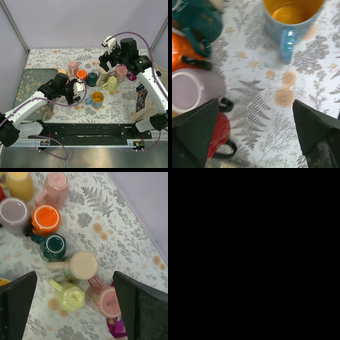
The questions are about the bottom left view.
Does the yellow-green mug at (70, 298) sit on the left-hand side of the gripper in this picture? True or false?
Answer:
true
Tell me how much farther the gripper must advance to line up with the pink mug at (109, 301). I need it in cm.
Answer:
about 6.8 cm
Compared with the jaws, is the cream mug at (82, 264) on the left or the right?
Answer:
right
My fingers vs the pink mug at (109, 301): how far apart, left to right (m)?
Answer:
right 0.095 m
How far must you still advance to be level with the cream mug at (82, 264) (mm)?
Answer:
about 127 mm
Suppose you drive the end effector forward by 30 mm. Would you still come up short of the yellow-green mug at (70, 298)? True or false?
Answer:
true
